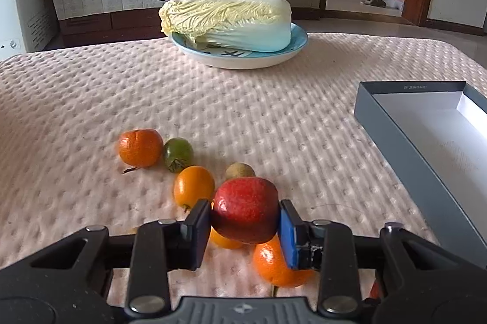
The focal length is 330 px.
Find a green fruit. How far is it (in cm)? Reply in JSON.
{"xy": [178, 154], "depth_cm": 26.4}
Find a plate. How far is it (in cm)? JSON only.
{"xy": [289, 52], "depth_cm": 41.8}
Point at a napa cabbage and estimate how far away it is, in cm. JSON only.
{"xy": [228, 25], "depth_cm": 43.3}
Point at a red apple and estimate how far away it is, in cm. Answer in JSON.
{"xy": [246, 215], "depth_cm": 13.3}
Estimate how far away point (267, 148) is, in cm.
30.3
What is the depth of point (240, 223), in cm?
13.3
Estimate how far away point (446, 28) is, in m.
2.41
